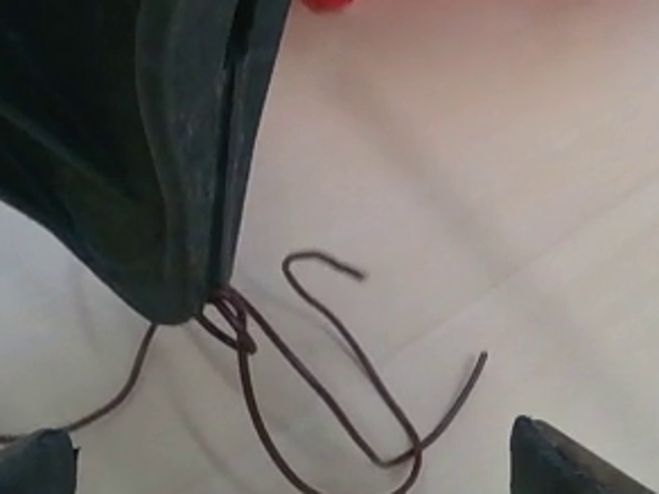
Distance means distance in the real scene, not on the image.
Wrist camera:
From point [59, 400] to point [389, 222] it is 0.10 meters.
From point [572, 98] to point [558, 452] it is 0.18 meters.
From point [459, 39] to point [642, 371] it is 0.12 meters.
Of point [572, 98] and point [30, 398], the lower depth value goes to point [30, 398].
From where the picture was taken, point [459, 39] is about 0.28 meters away.
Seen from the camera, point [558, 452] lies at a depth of 0.12 meters.
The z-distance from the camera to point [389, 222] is 0.25 meters.
